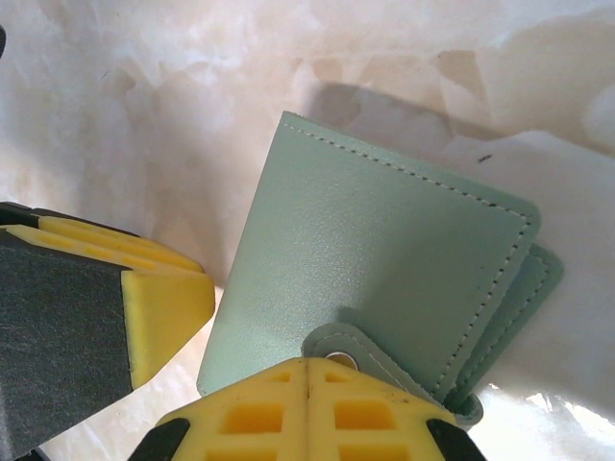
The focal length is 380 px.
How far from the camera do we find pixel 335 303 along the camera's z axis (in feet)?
0.323

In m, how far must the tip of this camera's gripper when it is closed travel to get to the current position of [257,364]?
0.026

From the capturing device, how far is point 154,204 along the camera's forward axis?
162 mm

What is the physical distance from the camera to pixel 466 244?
0.273ft

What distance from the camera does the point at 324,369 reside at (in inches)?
3.26

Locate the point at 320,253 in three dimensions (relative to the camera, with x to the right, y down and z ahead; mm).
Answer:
(3, 5, 99)

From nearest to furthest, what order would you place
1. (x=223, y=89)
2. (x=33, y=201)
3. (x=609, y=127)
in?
(x=609, y=127), (x=223, y=89), (x=33, y=201)

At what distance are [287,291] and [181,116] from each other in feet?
0.278

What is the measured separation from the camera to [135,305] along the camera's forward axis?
0.105 m

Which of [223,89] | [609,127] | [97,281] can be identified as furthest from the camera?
[223,89]

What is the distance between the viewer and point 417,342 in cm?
9.2

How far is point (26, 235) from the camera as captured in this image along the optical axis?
0.104 meters

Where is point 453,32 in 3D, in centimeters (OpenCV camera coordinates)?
(3.6, -5.0, 9.2)

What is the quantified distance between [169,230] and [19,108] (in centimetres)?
13.5

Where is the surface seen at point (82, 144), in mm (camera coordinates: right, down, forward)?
(-111, -44, 184)

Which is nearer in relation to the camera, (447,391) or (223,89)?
(447,391)

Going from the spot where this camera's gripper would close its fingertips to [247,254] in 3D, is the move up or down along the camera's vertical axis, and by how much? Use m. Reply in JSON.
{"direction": "up", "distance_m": 0.029}

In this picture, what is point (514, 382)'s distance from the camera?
97 mm

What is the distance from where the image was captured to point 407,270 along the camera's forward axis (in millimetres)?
89

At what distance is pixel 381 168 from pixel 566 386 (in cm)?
7.0

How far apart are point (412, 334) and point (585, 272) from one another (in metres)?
0.042

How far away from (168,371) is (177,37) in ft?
0.469

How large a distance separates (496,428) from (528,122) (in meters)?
0.080

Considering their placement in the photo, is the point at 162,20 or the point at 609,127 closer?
the point at 609,127

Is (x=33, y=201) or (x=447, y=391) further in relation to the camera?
(x=33, y=201)

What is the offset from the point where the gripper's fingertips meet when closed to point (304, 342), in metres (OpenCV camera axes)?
(-0.002, -0.007, 0.005)

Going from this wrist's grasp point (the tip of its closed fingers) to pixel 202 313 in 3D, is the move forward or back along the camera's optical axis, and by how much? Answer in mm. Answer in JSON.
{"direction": "forward", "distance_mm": 37}
